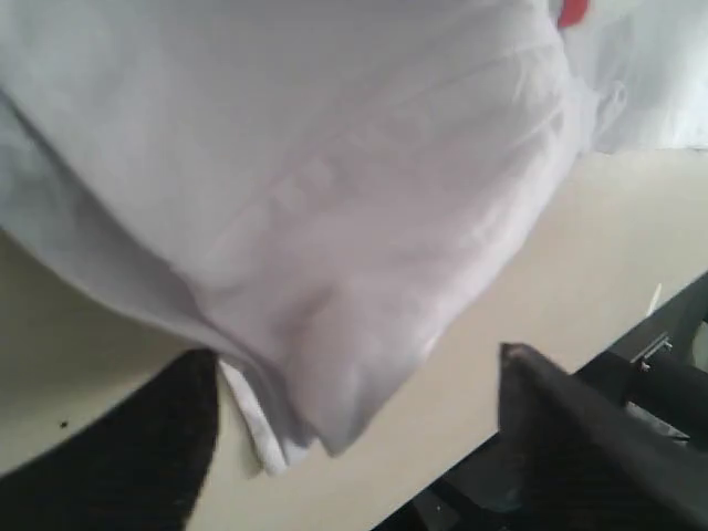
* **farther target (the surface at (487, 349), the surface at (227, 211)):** the surface at (487, 349)
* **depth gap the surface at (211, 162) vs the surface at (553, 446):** 0.045 meters
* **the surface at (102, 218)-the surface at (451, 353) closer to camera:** the surface at (102, 218)
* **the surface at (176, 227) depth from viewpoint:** 0.136 meters
